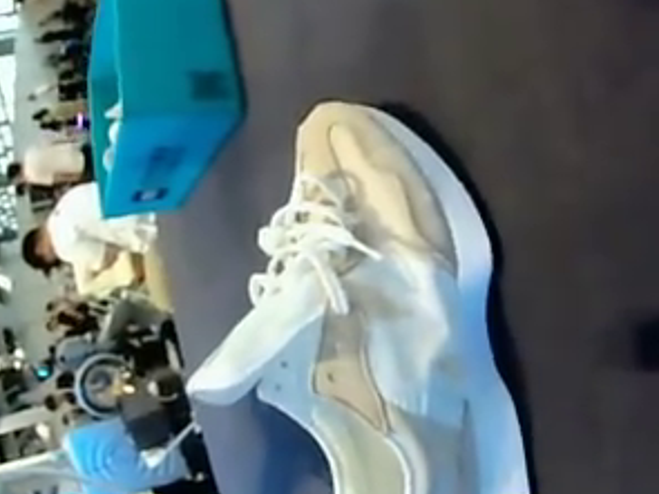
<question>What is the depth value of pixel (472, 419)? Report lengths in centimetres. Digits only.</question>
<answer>23.5</answer>
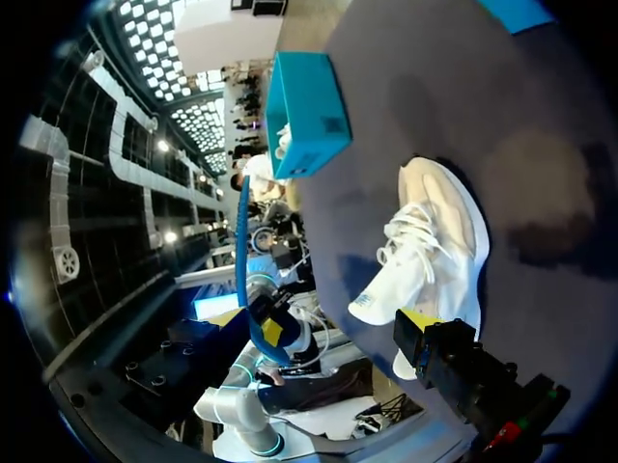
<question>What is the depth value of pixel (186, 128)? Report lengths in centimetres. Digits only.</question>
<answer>562.5</answer>
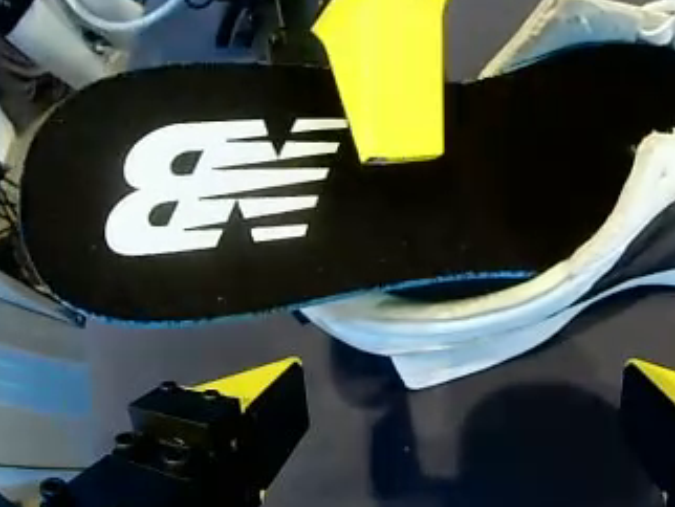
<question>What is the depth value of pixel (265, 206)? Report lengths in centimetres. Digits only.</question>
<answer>8.5</answer>
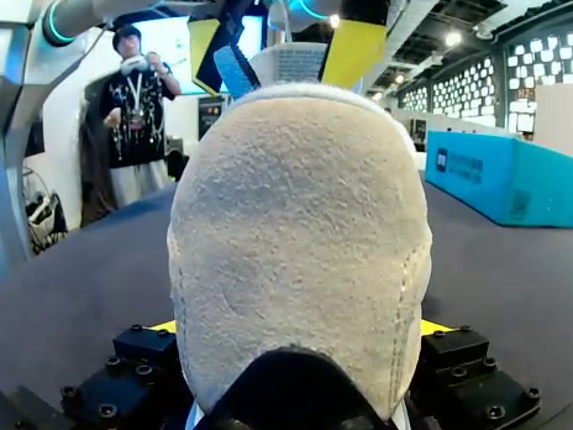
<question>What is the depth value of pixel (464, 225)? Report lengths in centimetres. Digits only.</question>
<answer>31.3</answer>
